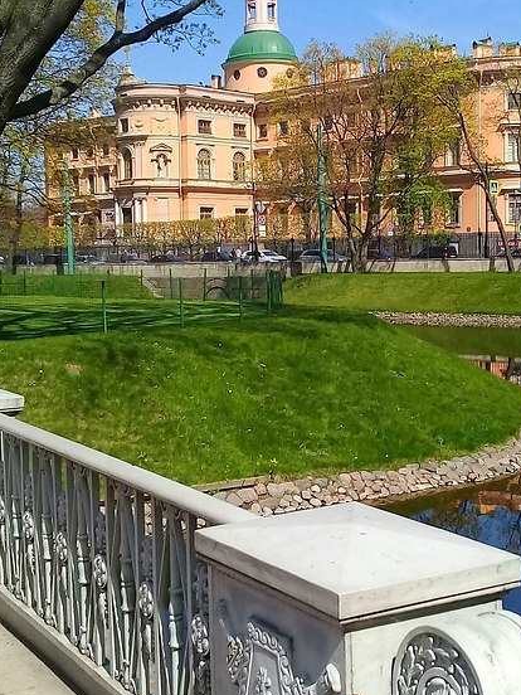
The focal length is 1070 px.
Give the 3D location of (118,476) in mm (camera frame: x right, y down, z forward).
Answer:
(-574, 525, 4428)

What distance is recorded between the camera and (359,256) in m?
54.8

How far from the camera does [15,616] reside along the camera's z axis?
5.97 metres

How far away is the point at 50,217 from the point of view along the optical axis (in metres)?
80.5

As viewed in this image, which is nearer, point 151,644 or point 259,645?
point 259,645

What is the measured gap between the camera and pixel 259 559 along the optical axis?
2854mm

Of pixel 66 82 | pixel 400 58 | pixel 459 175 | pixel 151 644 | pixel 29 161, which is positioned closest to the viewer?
pixel 151 644

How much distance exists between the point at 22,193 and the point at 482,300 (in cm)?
2034

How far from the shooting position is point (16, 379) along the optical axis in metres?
15.7

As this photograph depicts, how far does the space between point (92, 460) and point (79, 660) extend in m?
1.02

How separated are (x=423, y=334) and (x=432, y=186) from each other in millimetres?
16304

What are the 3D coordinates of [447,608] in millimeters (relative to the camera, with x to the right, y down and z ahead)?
(455, 635, 2592)

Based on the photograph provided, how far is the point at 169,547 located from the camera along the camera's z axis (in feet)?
13.4

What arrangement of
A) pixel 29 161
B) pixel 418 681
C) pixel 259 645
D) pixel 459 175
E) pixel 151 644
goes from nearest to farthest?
pixel 418 681, pixel 259 645, pixel 151 644, pixel 29 161, pixel 459 175

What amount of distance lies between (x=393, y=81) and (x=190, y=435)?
36490mm

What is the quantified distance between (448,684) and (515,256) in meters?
52.3

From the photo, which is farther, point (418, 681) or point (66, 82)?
point (66, 82)

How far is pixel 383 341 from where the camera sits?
20.9m

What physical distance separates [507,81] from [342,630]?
2186 inches

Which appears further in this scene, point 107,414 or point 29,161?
point 29,161

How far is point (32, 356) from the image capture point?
1633 centimetres

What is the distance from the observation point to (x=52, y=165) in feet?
128

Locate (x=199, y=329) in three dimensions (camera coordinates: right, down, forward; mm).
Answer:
(-1087, -333, 19314)
